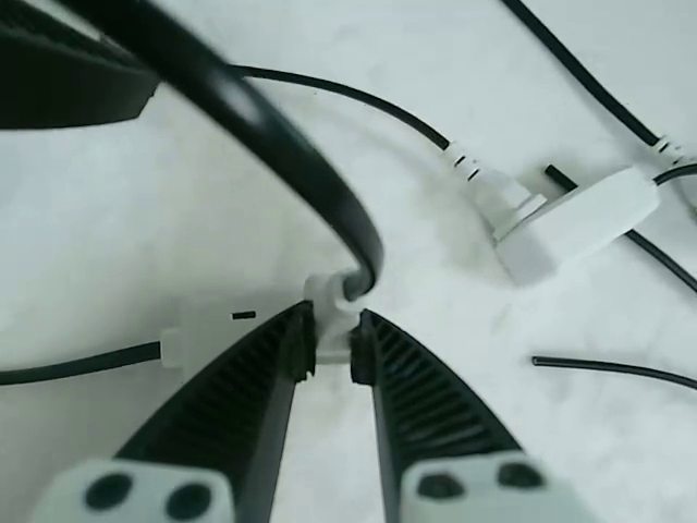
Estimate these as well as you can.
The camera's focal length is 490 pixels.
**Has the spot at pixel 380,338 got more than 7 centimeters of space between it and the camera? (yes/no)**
Yes

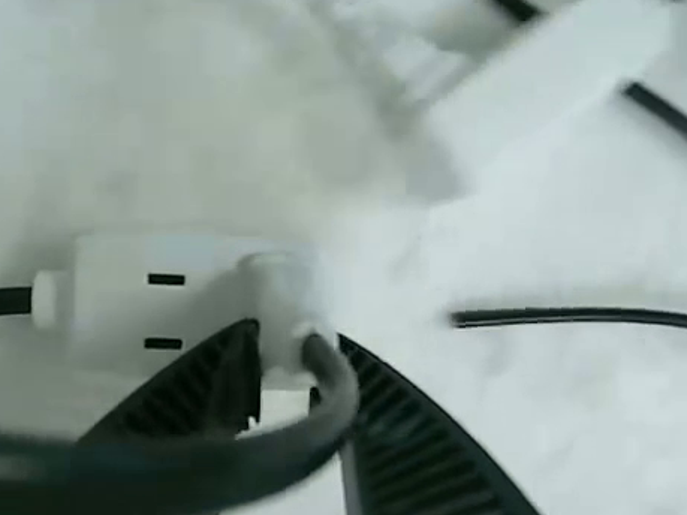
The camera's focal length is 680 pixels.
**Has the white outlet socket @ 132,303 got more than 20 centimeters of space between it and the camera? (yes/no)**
No

